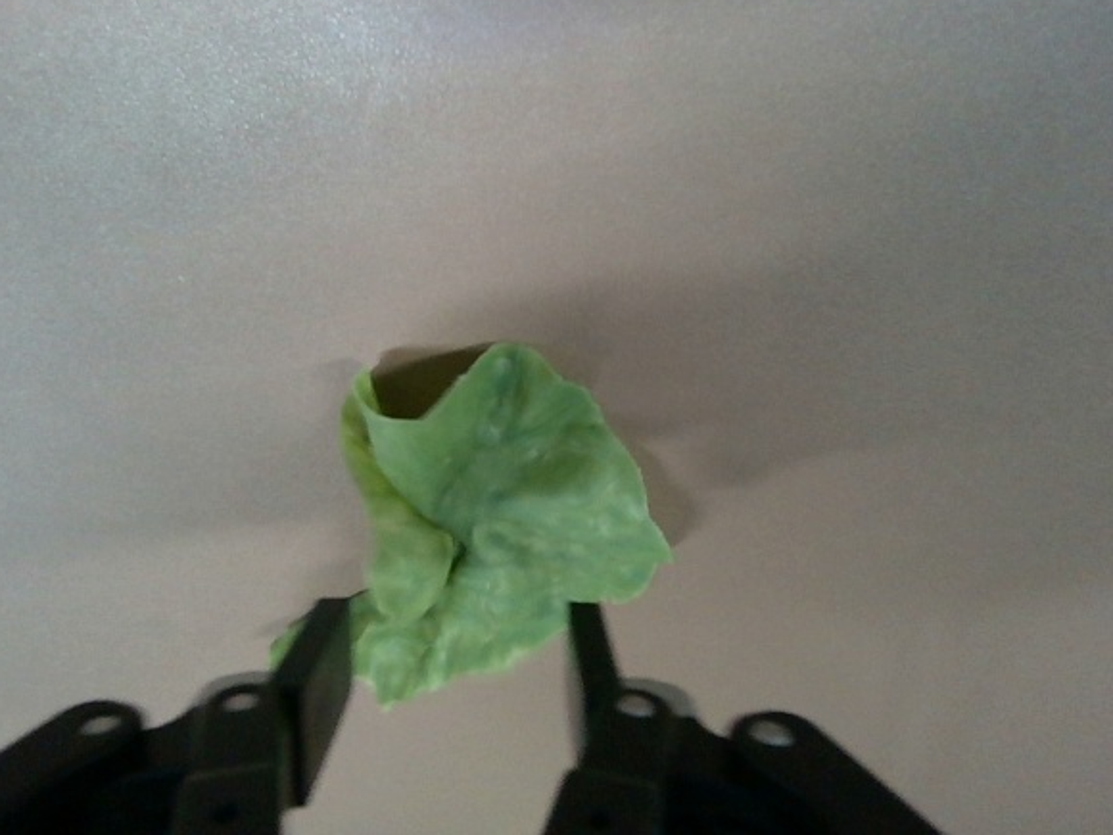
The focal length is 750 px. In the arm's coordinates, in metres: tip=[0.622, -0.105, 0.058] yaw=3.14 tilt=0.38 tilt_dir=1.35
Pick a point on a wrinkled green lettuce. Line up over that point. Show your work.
Wrinkled green lettuce: at (505, 498)
Going straight down, the gripper lands at: (475, 562)
Gap right in the image ≈ 0.008 m
Gap up in the image ≈ 0.018 m
Image right, in the arm's axes = (cos(yaw), sin(yaw)) = (cos(3.14), sin(3.14)) = (-1.000, 0.002)
Image up, in the arm's axes = (-sin(yaw), cos(yaw)) = (-0.002, -1.000)
Move = gap right × image right + gap up × image up = 0.008 × (-1.000, 0.002) + 0.018 × (-0.002, -1.000) = (-0.008, -0.018) m
Target = tip + move = (0.622, -0.105) + (-0.008, -0.018) = (0.614, -0.123) m
Length of the move = √((-0.008)² + (-0.018)²) = 0.01970 m
Already lined up (within 0.02 m)? 0.01970 < 0.02, so yes
